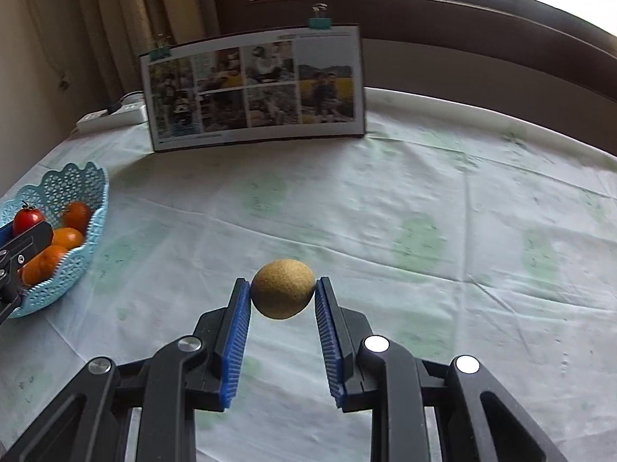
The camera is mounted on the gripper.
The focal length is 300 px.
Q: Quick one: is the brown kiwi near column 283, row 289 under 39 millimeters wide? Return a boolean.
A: True
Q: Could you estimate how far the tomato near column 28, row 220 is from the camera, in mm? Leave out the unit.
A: 151
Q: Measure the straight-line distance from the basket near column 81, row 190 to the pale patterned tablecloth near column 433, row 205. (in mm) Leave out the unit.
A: 384
